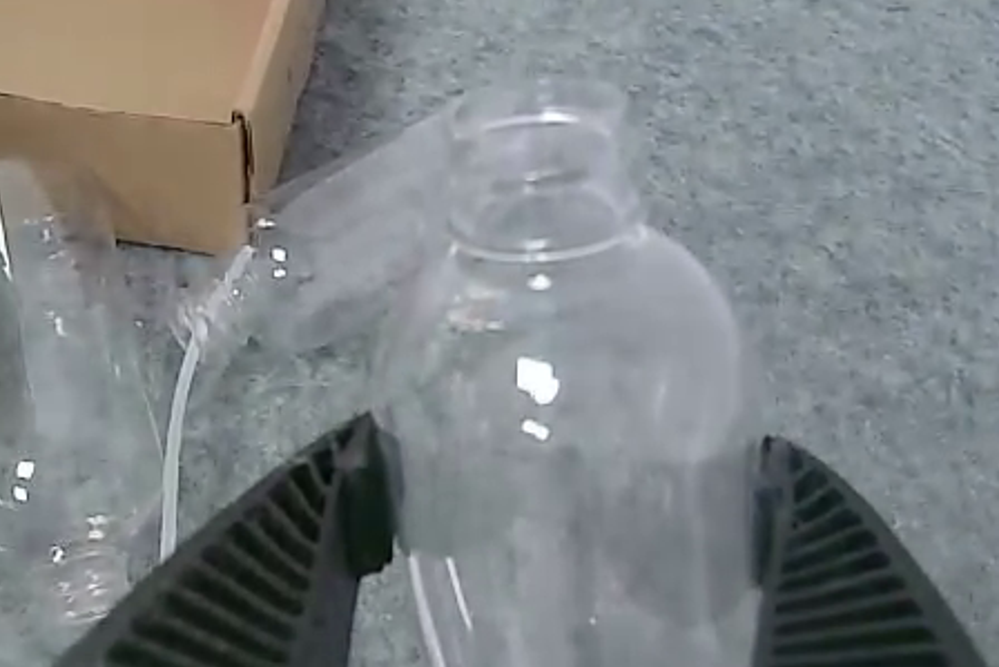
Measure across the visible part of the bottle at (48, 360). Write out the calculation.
True size ≈ 11.2 cm
Opposite edges: (34, 163), (67, 628)
Apparent size = √((67 − 34)² + (628 − 163)²) = 466 px
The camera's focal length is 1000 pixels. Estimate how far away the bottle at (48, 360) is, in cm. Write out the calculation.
Depth = focal length × true size / apparent size = 1000 × 11.2 / 466 = 24.0 cm
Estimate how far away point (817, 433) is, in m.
0.277
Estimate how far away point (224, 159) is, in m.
0.246
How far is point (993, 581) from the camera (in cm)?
26.0
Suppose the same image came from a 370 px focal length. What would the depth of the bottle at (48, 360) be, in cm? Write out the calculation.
Depth = focal length × true size / apparent size = 370 × 11.2 / 466 = 8.9 cm
